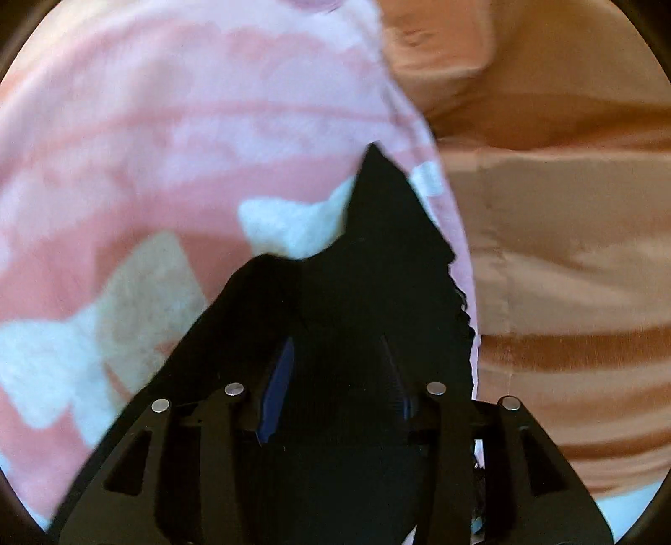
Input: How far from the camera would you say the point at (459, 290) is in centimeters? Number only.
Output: 29.4
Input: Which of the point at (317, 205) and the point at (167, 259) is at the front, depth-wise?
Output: point at (167, 259)
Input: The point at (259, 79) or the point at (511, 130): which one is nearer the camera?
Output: point at (259, 79)
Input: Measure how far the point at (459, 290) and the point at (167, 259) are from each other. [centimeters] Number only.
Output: 30.2
